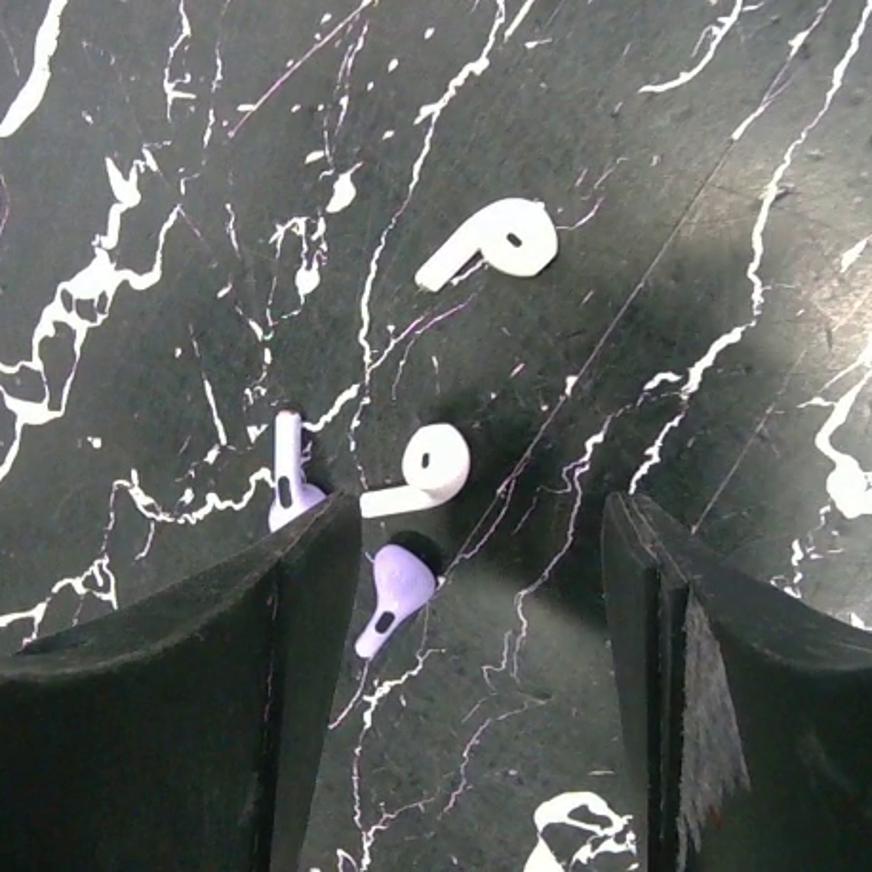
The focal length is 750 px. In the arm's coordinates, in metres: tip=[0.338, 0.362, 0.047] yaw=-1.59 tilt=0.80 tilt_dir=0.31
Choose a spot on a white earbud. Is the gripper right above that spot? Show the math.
White earbud: at (513, 235)
Where the gripper would land: (519, 479)
Error right in the picture ≈ 0.000 m
Error up in the picture ≈ 0.055 m
Picture right, in the arm's axes = (cos(yaw), sin(yaw)) = (cos(-1.59), sin(-1.59)) = (-0.019, -1.000)
Picture up, in the arm's axes = (-sin(yaw), cos(yaw)) = (1.000, -0.019)
Move = error right × picture right + error up × picture up = 0.000 × (-0.019, -1.000) + 0.055 × (1.000, -0.019) = (0.055, -0.001) m
Goal = tip + move = (0.338, 0.362) + (0.055, -0.001) = (0.393, 0.361) m
Length of the move = √(0.055² + (-0.001)²) = 0.055 m
Lined up (within 0.02 m)? 0.055 ≥ 0.02, so no
